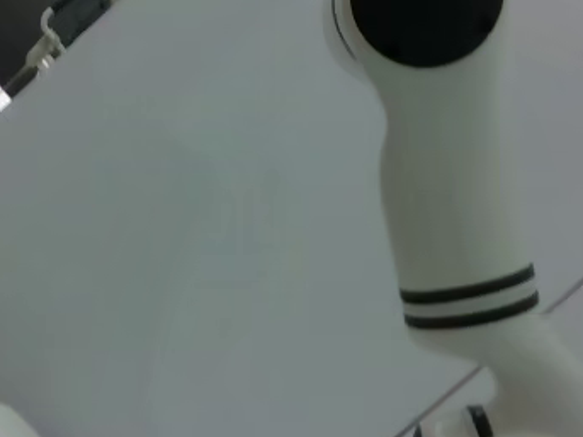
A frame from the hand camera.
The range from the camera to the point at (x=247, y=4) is 0.748 meters.
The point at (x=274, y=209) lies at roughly 0.744 meters from the camera.
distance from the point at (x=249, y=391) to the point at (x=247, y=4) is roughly 0.279 meters
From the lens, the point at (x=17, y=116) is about 0.744 meters away.
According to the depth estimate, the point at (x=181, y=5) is 0.748 meters from the camera.
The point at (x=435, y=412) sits 0.741 meters from the camera.
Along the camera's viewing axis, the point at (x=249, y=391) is 0.743 meters out.
